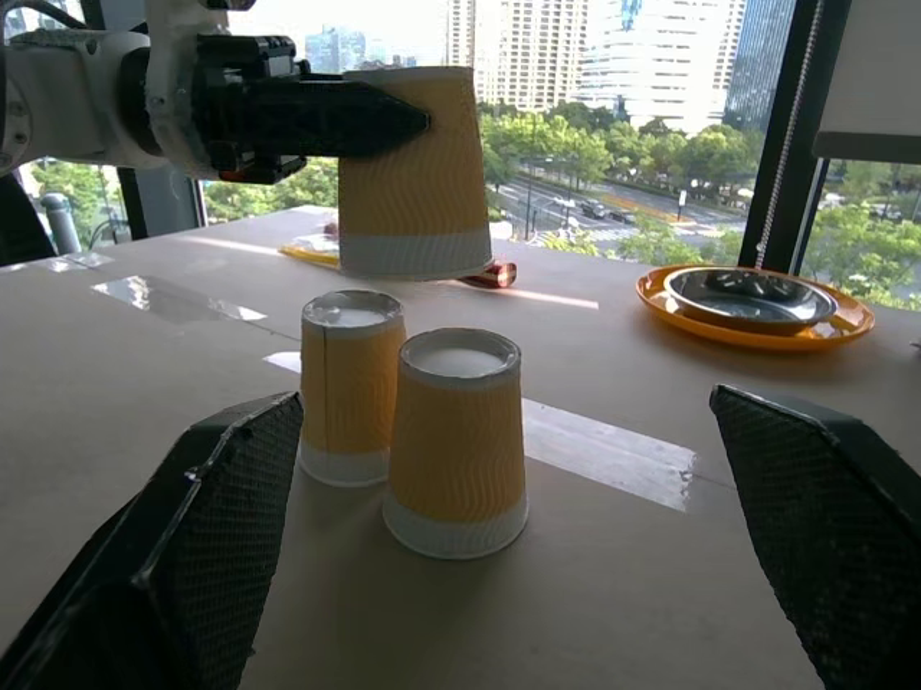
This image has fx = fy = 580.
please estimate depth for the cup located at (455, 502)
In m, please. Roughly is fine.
0.25 m.

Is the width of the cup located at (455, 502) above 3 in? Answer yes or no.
No.

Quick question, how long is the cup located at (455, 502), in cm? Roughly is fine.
10 cm.

